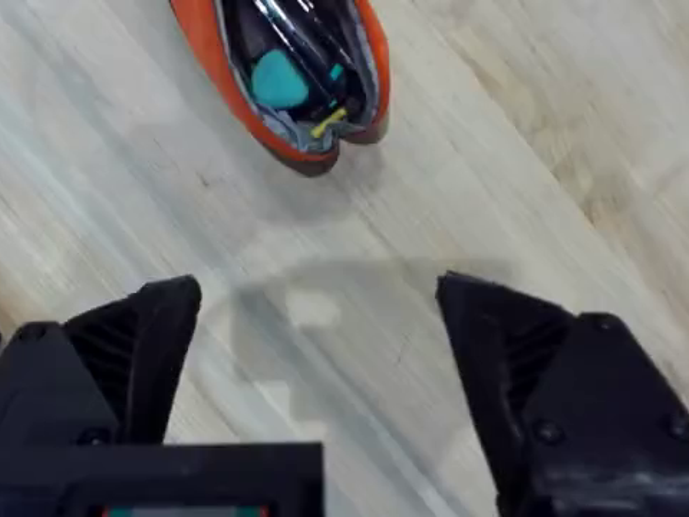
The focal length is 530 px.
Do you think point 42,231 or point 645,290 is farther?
point 645,290

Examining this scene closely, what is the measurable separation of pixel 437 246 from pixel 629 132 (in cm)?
17.0

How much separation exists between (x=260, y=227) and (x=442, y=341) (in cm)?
16.6

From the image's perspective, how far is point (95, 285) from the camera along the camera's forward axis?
39.5 centimetres

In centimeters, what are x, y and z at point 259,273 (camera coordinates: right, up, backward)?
(-6.6, -1.2, -40.2)

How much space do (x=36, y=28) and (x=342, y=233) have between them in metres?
0.279

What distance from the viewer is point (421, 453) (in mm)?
417

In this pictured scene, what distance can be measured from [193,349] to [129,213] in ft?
0.380

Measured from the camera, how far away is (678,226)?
41.9 cm

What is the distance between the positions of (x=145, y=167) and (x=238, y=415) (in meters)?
0.205

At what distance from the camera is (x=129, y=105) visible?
39.0 centimetres

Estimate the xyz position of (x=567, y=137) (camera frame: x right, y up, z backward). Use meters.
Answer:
(0.170, 0.093, -0.410)

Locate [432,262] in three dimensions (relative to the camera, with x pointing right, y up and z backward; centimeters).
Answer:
(6.8, -0.3, -41.0)

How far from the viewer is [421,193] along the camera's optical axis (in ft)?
1.332

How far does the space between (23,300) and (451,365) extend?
1.099ft

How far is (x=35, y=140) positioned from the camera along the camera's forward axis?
1.268ft

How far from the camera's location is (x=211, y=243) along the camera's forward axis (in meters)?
0.399

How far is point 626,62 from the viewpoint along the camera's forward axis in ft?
1.346

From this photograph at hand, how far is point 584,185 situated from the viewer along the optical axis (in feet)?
1.355

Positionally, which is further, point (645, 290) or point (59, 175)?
point (645, 290)
